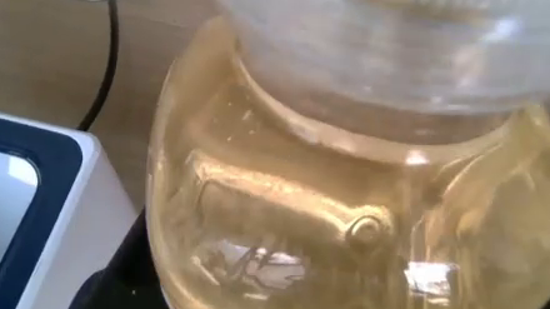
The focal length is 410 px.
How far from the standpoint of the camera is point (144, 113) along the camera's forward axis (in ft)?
0.82

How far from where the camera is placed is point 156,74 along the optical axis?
269 millimetres

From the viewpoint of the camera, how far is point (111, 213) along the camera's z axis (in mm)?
179

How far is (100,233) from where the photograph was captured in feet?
0.55

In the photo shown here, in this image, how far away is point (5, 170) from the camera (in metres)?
0.16
